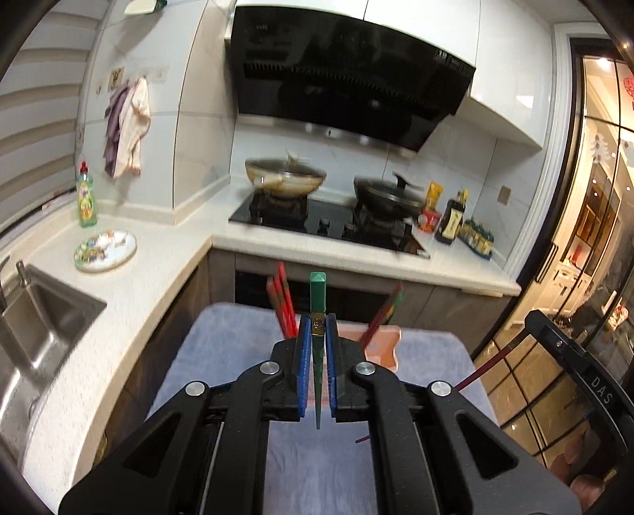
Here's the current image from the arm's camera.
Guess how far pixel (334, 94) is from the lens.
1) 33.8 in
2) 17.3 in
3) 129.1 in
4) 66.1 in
1
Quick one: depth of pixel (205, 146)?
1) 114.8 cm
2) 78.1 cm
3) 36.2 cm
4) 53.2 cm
2
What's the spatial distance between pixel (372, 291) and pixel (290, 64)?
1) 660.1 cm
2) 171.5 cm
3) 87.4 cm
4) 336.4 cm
3
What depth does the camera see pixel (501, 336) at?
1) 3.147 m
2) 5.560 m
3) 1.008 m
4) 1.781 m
4
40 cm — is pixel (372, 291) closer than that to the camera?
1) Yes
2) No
2
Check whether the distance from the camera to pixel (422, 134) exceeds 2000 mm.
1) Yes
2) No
2
